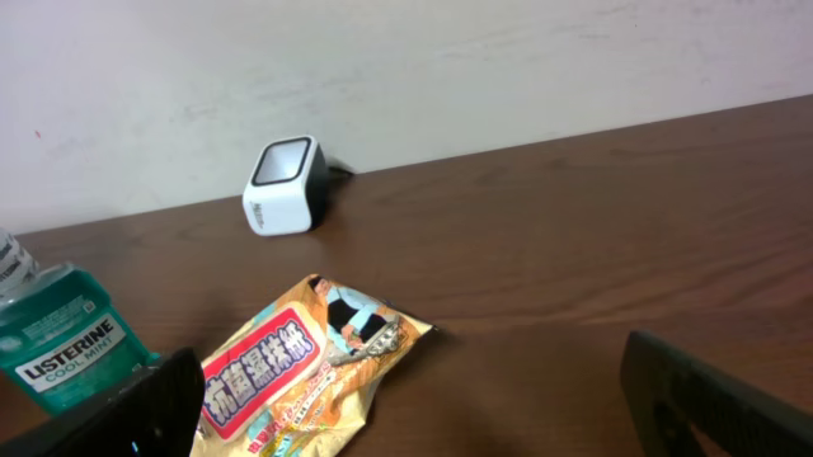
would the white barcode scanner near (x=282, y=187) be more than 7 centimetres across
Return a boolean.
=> true
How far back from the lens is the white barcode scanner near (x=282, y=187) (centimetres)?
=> 49.7 centimetres
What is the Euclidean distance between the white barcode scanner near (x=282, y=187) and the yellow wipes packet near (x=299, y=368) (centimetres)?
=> 28.3 centimetres
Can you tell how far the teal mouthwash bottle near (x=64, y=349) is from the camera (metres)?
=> 0.262 metres
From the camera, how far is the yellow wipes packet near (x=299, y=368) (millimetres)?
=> 264 millimetres
